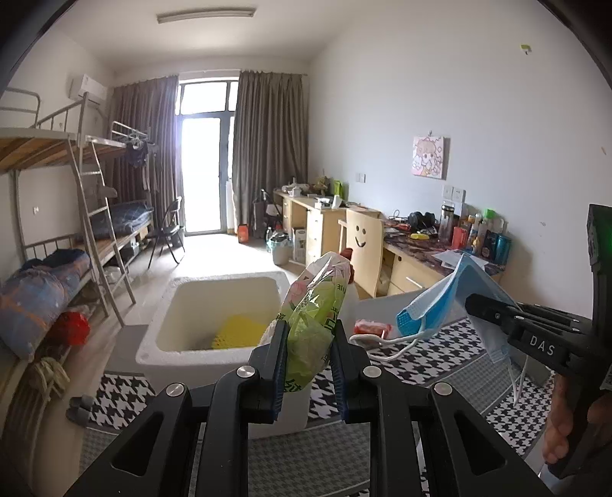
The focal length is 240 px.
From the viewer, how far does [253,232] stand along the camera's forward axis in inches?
132.10

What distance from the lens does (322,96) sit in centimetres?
269.4

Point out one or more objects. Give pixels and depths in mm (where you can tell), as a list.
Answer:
- white foam box (214, 306): 321 mm
- black-and-white houndstooth cloth (432, 363): 376 mm
- green crinkly plastic packet (311, 317): 103 mm
- bright glass door (201, 168)

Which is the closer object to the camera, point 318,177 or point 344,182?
point 344,182

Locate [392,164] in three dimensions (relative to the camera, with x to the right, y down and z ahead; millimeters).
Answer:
(701, -839, 1736)

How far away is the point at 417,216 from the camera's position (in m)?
1.286

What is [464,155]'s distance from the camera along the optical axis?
107.8 centimetres

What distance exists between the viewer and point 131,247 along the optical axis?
7.642 ft

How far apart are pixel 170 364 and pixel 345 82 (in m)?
3.003

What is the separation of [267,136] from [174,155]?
1.458m

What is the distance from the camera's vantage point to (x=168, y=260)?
8.502ft

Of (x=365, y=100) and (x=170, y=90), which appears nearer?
(x=365, y=100)

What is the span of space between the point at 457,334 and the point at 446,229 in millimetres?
896

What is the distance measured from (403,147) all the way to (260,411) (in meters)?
1.943

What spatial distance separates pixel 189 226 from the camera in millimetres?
3452

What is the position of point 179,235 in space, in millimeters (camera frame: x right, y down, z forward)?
(-1741, -416, 2848)

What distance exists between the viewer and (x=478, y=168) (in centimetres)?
100.8

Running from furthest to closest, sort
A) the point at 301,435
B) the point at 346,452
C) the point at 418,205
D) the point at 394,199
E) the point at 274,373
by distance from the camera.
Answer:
the point at 394,199 → the point at 418,205 → the point at 301,435 → the point at 346,452 → the point at 274,373
